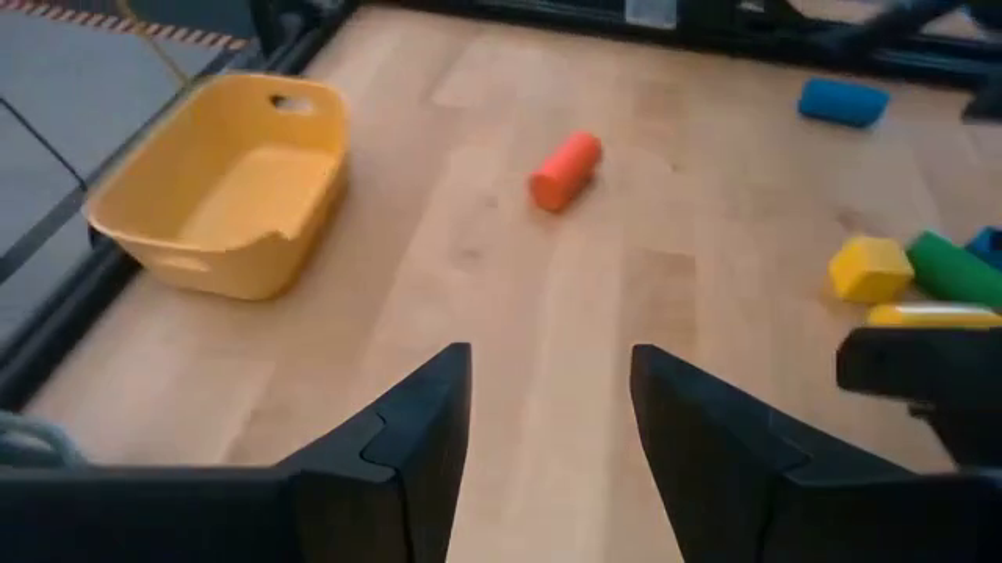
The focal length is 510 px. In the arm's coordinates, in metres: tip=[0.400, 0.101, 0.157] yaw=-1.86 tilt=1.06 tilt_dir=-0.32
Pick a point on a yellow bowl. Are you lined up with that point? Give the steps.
Yellow bowl: at (227, 186)
Where the gripper would land, going straight down: (511, 556)
Gap right in the picture ≈ -0.199 m
Gap up in the picture ≈ 0.231 m
Picture right, in the arm's axes = (cos(yaw), sin(yaw)) = (cos(-1.86), sin(-1.86)) = (-0.285, -0.958)
Picture up, in the arm's axes = (-sin(yaw), cos(yaw)) = (0.958, -0.285)
Move = gap right × picture right + gap up × picture up = -0.199 × (-0.285, -0.958) + 0.231 × (0.958, -0.285) = (0.278, 0.125) m
Target = tip + move = (0.400, 0.101) + (0.278, 0.125) = (0.678, 0.226) m
Distance to move = √(0.278² + 0.125²) = 0.305 m
Lined up (within 0.02 m)? 0.305 ≥ 0.02, so no
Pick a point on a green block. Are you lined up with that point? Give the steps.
Green block: at (954, 269)
Where the gripper would land, going straight down: (511, 556)
Gap right in the picture ≈ 0.278 m
Gap up in the picture ≈ 0.156 m
Picture right, in the arm's axes = (cos(yaw), sin(yaw)) = (cos(-1.86), sin(-1.86)) = (-0.285, -0.958)
Picture up, in the arm's axes = (-sin(yaw), cos(yaw)) = (0.958, -0.285)
Move = gap right × picture right + gap up × picture up = 0.278 × (-0.285, -0.958) + 0.156 × (0.958, -0.285) = (0.070, -0.311) m
Target = tip + move = (0.400, 0.101) + (0.070, -0.311) = (0.470, -0.210) m
Distance to move = √(0.070² + (-0.311)²) = 0.319 m
Lined up (within 0.02 m)? 0.319 ≥ 0.02, so no
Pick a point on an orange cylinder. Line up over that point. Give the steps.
Orange cylinder: at (564, 169)
Where the gripper would land, going straight down: (511, 556)
Gap right in the picture ≈ 0.037 m
Gap up in the picture ≈ 0.233 m
Picture right, in the arm's axes = (cos(yaw), sin(yaw)) = (cos(-1.86), sin(-1.86)) = (-0.285, -0.958)
Picture up, in the arm's axes = (-sin(yaw), cos(yaw)) = (0.958, -0.285)
Move = gap right × picture right + gap up × picture up = 0.037 × (-0.285, -0.958) + 0.233 × (0.958, -0.285) = (0.213, -0.102) m
Target = tip + move = (0.400, 0.101) + (0.213, -0.102) = (0.613, -0.001) m
Distance to move = √(0.213² + (-0.102)²) = 0.236 m
Already lined up (within 0.02 m)? 0.236 ≥ 0.02, so no
